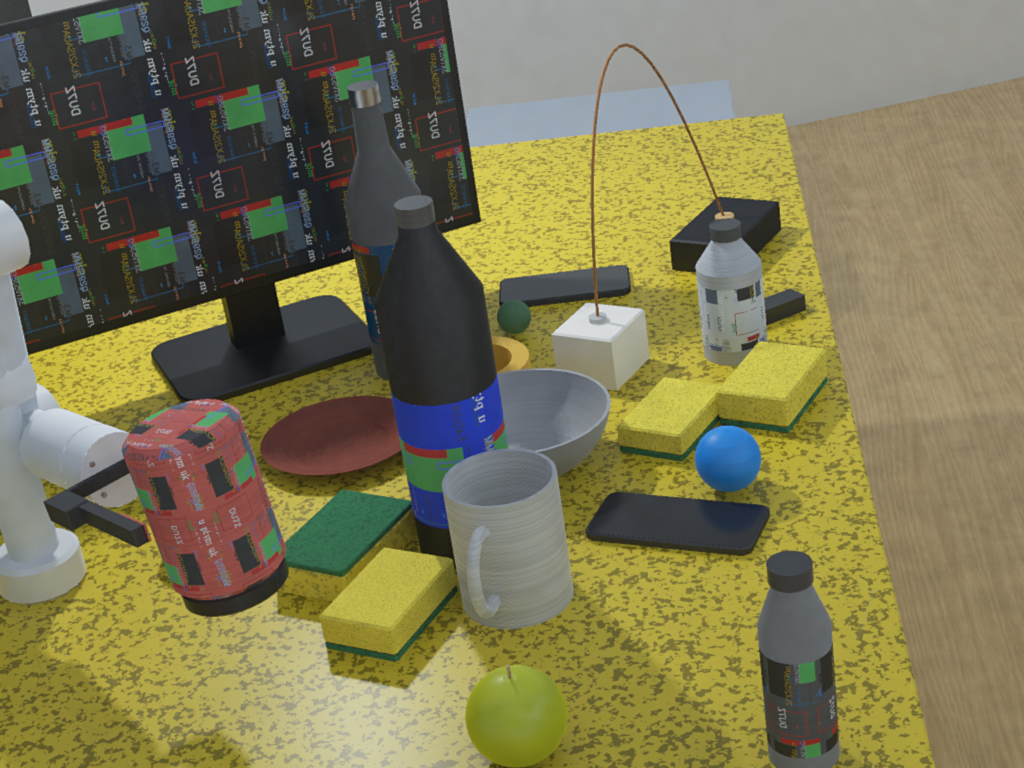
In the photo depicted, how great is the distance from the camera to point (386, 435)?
1726 millimetres

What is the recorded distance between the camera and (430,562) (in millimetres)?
1461

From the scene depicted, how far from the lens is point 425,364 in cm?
141.9

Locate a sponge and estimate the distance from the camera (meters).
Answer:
(344, 542), 1.503 meters

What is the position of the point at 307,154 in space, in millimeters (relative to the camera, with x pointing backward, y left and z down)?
(-1873, 212, -238)

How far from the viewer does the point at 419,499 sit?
1.492 meters

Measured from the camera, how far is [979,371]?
122.58 inches

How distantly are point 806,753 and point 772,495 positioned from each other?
367 millimetres

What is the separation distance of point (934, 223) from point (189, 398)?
2.232 metres

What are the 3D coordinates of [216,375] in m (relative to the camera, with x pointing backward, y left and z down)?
(-1.883, 0.308, -0.009)

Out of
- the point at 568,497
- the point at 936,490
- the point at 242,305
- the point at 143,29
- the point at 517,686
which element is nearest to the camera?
the point at 517,686

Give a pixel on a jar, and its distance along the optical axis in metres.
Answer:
(207, 506), 1.261 metres

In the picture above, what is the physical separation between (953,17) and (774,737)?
3.392 meters

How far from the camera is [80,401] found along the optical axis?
189.5 cm

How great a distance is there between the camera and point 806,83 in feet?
14.057

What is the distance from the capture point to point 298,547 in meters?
1.506

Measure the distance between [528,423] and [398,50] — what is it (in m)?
0.444

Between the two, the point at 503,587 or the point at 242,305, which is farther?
the point at 242,305

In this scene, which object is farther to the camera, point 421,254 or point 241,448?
point 421,254
